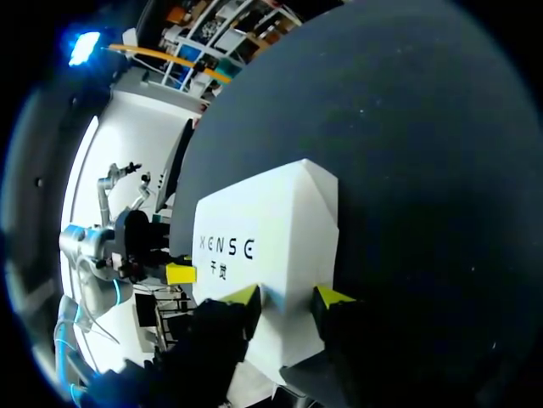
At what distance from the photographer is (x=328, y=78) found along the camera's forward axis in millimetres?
158

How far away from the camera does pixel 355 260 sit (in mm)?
115

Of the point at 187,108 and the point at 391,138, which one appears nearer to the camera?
the point at 391,138

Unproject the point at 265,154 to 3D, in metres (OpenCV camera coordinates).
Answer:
(-0.024, -0.081, 0.215)

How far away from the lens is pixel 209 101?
2721mm

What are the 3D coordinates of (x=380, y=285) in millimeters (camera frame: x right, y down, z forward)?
(63, 44, 98)

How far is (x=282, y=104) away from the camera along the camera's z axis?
21.1cm

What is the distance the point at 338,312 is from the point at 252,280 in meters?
0.065

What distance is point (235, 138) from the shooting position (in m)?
0.297

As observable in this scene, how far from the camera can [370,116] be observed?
0.120 metres

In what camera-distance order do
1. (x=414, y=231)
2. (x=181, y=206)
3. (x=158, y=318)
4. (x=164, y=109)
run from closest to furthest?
(x=414, y=231) < (x=181, y=206) < (x=158, y=318) < (x=164, y=109)

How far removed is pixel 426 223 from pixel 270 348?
128 millimetres

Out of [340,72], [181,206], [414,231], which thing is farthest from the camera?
[181,206]

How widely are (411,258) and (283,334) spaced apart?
0.298ft

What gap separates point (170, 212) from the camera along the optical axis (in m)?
2.412

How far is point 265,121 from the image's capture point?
23.2cm

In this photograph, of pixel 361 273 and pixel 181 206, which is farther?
pixel 181 206

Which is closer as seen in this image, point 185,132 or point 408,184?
point 408,184

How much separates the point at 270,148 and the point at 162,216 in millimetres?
2786

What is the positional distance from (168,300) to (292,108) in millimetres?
2442

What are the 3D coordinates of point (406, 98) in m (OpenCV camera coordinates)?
(0.101, -0.098, 0.094)

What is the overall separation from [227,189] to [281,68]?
265 mm

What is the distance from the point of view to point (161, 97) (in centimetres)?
214.9
